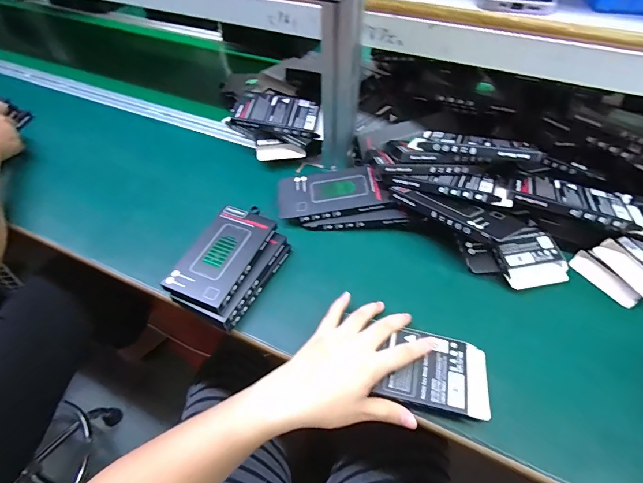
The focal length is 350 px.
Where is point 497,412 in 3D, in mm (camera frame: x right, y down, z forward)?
(171, 166, 342)

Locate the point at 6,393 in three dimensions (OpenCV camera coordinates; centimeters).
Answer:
(-56.0, 26.9, 62.6)

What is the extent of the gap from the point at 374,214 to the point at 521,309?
0.209 m

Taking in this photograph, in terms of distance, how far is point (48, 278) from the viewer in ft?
2.021

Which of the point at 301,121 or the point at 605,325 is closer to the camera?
the point at 605,325

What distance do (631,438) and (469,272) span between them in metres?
0.210

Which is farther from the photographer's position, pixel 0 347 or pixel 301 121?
pixel 0 347

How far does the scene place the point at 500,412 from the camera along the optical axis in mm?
342

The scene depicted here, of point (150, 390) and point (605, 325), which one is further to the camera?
point (150, 390)

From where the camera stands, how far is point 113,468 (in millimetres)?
321

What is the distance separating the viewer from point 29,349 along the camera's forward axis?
645mm

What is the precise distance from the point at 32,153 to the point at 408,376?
2.269ft

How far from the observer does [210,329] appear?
1020 mm

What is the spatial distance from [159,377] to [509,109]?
3.674 feet

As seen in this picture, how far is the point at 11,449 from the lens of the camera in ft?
1.831

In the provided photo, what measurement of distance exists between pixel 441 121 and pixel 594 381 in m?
0.381

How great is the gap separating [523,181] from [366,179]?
7.85 inches

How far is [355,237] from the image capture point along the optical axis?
0.481m

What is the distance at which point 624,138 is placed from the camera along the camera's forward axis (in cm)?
45.8

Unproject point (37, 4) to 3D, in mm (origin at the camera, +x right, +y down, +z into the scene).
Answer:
(-865, -719, 1072)

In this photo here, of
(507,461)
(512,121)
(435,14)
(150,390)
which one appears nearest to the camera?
(507,461)

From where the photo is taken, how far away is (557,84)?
0.527 m

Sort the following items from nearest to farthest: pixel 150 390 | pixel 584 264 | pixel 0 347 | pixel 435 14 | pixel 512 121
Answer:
pixel 435 14, pixel 584 264, pixel 512 121, pixel 0 347, pixel 150 390
